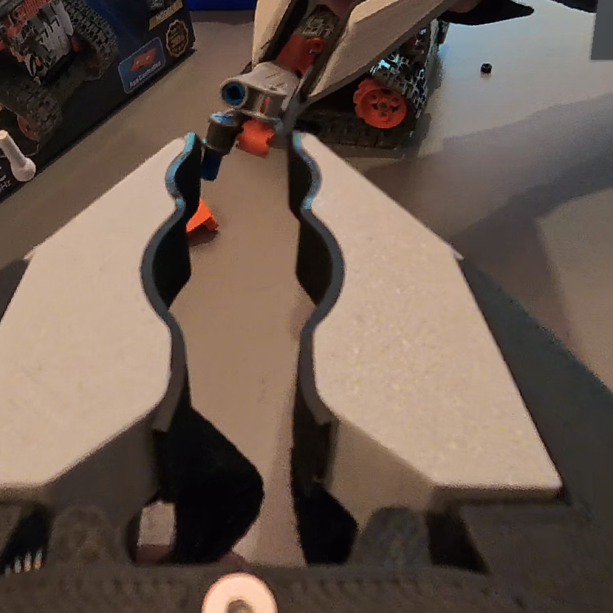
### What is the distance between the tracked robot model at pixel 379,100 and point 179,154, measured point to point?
28.3 centimeters

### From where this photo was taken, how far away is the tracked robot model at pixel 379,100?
37.1 centimeters

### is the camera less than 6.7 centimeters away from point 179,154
no

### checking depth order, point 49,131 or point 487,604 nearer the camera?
point 487,604

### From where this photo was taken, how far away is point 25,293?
8.4 centimeters

